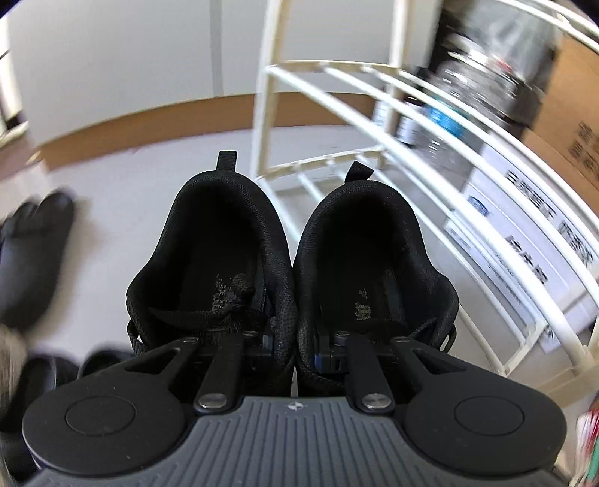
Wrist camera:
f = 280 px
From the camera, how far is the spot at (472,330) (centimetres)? 27.6 centimeters
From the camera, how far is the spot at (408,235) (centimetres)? 14.2 centimeters
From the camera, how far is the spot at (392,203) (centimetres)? 14.5 centimeters
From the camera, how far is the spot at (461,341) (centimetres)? 27.9 centimeters
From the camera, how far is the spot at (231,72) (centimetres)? 45.3 centimeters
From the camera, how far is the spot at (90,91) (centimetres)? 36.8 centimeters
